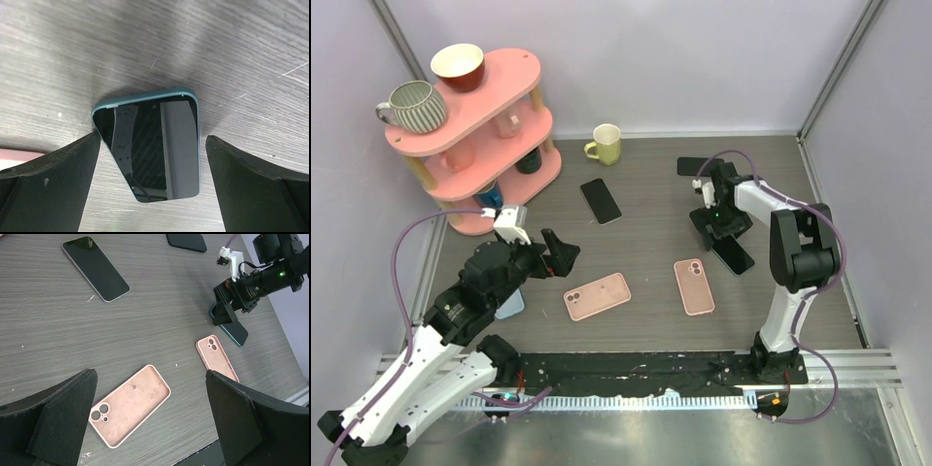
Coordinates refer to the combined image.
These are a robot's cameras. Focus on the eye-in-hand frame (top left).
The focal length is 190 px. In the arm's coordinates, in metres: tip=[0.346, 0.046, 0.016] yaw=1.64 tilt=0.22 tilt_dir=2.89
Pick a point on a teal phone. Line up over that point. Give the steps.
Teal phone: pixel (149, 149)
Going straight down, the gripper lands at: (151, 138)
Gap right in the picture ≈ -0.002 m
Gap up in the picture ≈ -0.011 m
Picture right, in the arm's axes = (cos(yaw), sin(yaw)) = (cos(1.64), sin(1.64)) = (-0.069, 0.998)
Picture up, in the arm's axes = (-sin(yaw), cos(yaw)) = (-0.998, -0.069)
Move = gap right × picture right + gap up × picture up = -0.002 × (-0.069, 0.998) + (-0.011) × (-0.998, -0.069) = (0.011, -0.001) m
Target = tip + move = (0.346, 0.046) + (0.011, -0.001) = (0.357, 0.045) m
Distance to move = √(0.011² + (-0.001)²) = 0.011 m
Already lined up (within 0.02 m)? 0.011 < 0.02, so yes
